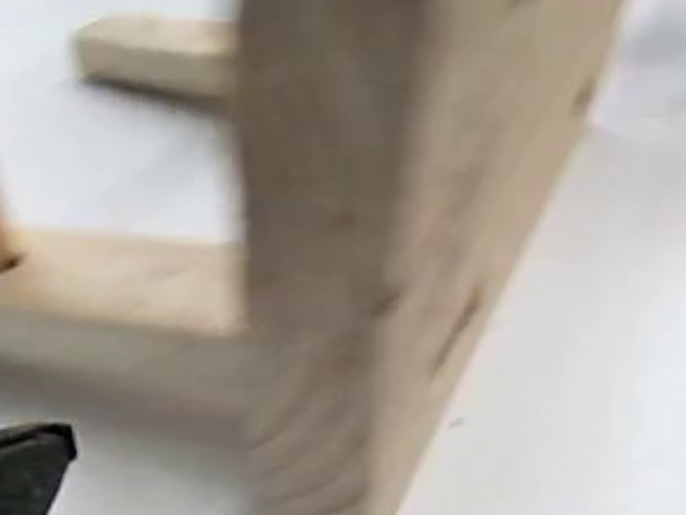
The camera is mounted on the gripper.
the spot at 640,186/the spot at 594,400 closer to camera = the spot at 594,400
camera-to-spot at 601,131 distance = 304 millimetres
camera range to the spot at 344,365 = 102 millimetres
